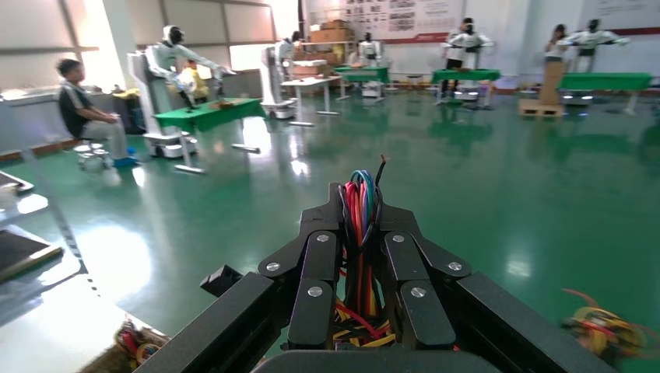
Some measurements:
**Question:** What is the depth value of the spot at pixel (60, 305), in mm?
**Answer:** 904 mm

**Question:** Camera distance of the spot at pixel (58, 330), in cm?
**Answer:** 82.9 cm

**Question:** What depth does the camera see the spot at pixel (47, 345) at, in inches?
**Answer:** 31.1 in

